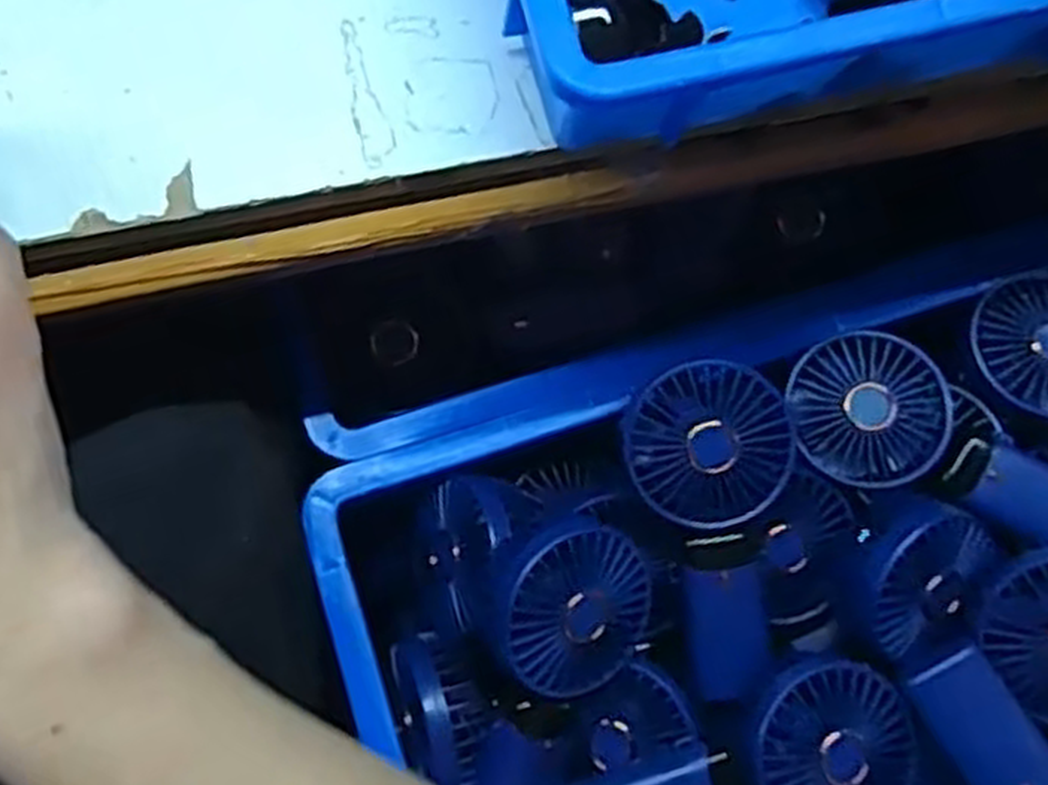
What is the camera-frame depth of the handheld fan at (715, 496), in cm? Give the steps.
Edge pixels: (670, 368), (769, 676)
Actual size parallel to the image plane ~ 17.0 cm
Size in the image = sqrt((769 - 670)**2 + (676 - 368)**2) = 324 px
Focal length ~ 1030 px
Distance from the camera = focal length * actual size / size in the image = 1030 * 17.0 / 324 = 54.0 cm
